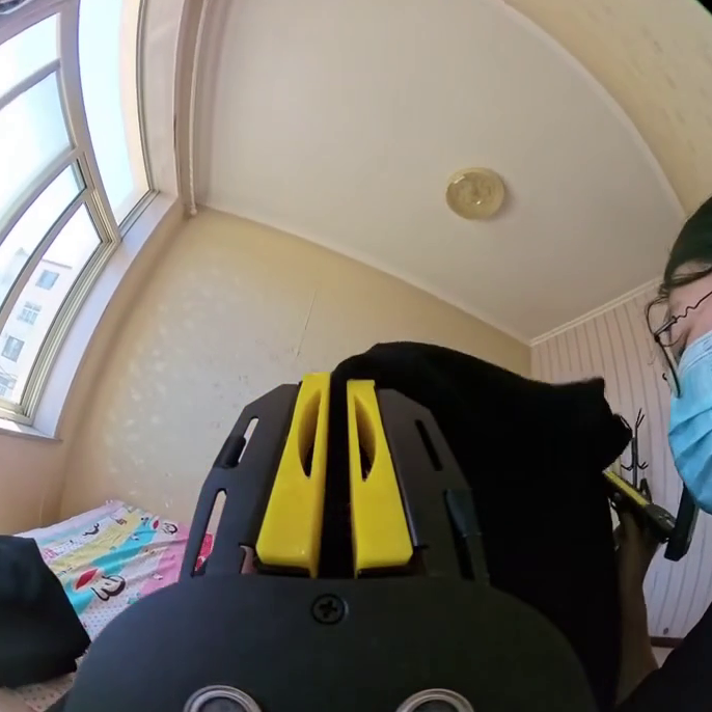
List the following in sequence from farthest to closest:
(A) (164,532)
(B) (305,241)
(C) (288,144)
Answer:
(B) (305,241), (C) (288,144), (A) (164,532)

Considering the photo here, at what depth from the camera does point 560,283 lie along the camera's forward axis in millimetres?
2306

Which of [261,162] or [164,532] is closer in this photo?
[164,532]

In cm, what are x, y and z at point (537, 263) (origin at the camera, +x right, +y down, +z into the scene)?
(156.4, -82.7, 220.8)

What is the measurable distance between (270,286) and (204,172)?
122.4 cm

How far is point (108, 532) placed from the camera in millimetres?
933

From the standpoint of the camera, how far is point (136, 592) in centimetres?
62.1

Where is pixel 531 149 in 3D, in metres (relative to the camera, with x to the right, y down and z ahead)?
(1.128, -1.342, 1.427)

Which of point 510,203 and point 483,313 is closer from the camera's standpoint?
point 510,203

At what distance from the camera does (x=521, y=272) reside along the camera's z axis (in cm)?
236.2

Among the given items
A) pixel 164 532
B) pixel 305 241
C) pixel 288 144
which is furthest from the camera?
pixel 305 241

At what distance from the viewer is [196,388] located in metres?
1.909

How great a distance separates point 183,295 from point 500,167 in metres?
2.532

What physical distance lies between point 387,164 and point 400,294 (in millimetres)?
1227

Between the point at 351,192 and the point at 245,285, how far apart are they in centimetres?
113.7

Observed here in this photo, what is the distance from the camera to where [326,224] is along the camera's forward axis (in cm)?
245.8

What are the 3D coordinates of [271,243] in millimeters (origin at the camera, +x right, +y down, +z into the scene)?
(-763, -1040, 2520)

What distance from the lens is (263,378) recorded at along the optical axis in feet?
6.859

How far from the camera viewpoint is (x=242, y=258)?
2.376 m

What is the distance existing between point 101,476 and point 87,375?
2.362 feet

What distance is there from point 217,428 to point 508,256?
105.45 inches

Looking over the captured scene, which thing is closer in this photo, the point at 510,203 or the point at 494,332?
the point at 510,203

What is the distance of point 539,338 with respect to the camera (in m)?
3.095
